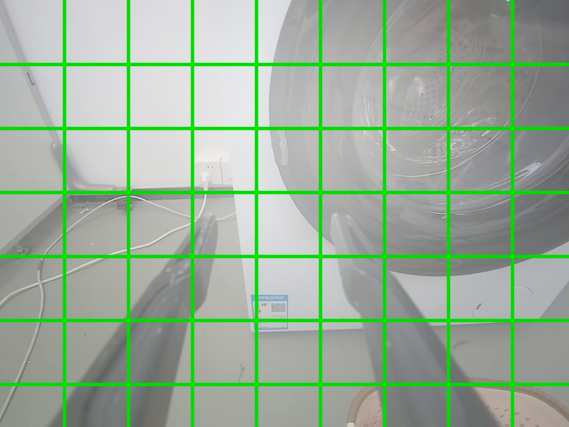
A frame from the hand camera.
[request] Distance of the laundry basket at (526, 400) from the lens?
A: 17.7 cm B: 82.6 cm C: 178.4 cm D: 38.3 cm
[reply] D
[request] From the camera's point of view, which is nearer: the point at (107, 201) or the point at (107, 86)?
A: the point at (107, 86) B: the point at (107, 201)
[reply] A
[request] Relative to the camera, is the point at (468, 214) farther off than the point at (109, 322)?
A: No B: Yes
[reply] A
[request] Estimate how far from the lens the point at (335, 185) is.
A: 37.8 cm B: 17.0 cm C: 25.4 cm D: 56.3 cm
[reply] A
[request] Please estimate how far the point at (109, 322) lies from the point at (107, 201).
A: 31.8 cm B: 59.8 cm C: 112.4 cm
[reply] B
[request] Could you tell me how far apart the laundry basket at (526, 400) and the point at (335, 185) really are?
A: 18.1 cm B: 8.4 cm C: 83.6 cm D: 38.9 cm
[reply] D
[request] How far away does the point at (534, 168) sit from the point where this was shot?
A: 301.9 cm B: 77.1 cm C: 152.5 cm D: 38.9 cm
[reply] D
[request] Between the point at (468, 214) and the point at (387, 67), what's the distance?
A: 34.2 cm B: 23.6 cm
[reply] B
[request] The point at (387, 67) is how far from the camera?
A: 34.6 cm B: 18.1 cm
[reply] A
